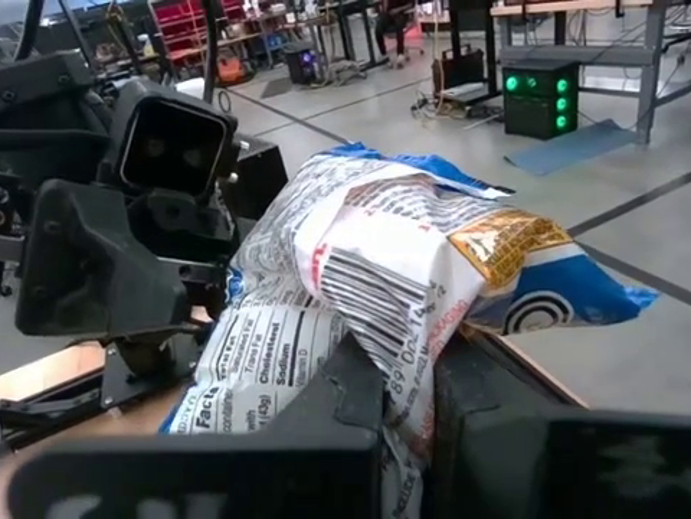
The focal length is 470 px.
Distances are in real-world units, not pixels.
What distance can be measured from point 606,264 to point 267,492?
2.19m

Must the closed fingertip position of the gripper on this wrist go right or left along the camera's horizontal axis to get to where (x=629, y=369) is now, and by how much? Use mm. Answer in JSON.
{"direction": "right", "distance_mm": 890}

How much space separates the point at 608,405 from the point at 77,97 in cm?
155.4

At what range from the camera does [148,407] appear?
1.898 ft

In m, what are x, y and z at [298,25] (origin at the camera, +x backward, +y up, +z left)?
(-5.822, 2.941, 0.588)

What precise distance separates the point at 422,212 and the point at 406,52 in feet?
20.45

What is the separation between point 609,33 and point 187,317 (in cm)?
361.0

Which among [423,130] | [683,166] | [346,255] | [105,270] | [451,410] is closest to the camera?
[451,410]

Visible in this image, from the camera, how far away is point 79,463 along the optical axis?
3.4 cm

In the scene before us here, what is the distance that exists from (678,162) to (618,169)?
29.4cm

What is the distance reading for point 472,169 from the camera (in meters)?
3.03

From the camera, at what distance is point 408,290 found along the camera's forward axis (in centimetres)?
8.1

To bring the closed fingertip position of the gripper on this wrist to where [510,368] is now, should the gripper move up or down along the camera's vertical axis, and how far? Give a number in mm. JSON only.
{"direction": "down", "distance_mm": 94}

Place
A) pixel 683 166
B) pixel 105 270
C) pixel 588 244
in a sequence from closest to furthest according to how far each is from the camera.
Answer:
pixel 105 270 → pixel 588 244 → pixel 683 166

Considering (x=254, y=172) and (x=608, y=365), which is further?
(x=254, y=172)

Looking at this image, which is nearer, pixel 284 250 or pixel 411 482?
pixel 411 482

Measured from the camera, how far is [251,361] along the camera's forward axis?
98 millimetres

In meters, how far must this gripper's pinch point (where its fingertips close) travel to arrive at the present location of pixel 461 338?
0.03

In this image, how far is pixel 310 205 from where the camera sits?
10.3 cm

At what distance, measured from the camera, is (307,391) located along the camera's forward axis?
6.8 cm

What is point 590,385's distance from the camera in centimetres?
145.6

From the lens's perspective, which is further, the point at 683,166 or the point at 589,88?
the point at 589,88

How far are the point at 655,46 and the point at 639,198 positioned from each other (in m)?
0.93

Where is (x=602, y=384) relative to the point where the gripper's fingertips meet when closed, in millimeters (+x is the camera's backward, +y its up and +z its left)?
(-1342, -370, -790)

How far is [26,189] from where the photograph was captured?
18.8 centimetres

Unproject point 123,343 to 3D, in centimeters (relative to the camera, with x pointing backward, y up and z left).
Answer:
(-58.6, -10.6, 28.1)

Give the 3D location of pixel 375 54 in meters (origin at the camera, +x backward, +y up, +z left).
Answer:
(-5.796, 2.561, -0.368)
